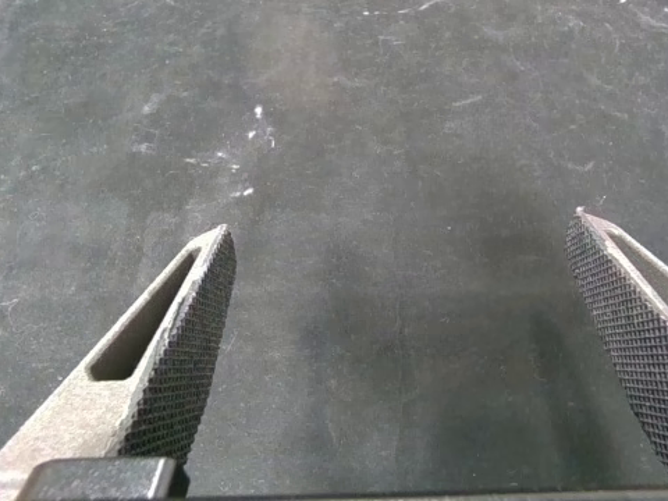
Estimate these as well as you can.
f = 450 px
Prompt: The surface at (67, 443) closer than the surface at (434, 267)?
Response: yes

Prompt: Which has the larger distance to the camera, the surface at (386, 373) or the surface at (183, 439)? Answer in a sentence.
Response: Of the two, the surface at (386, 373) and the surface at (183, 439), the farther is the surface at (386, 373).

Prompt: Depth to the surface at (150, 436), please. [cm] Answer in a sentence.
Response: From where the picture was taken, the surface at (150, 436) is about 7.7 cm away.

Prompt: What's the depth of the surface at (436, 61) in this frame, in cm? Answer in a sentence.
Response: The camera's distance to the surface at (436, 61) comes out to 26.9 cm.

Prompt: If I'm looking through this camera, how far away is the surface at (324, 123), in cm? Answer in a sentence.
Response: From the viewpoint of this photo, the surface at (324, 123) is 25.5 cm away.

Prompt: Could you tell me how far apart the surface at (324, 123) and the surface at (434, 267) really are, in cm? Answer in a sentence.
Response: The surface at (324, 123) and the surface at (434, 267) are 10.4 cm apart.

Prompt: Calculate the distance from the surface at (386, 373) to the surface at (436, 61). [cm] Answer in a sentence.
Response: The distance of the surface at (386, 373) from the surface at (436, 61) is about 18.8 cm.

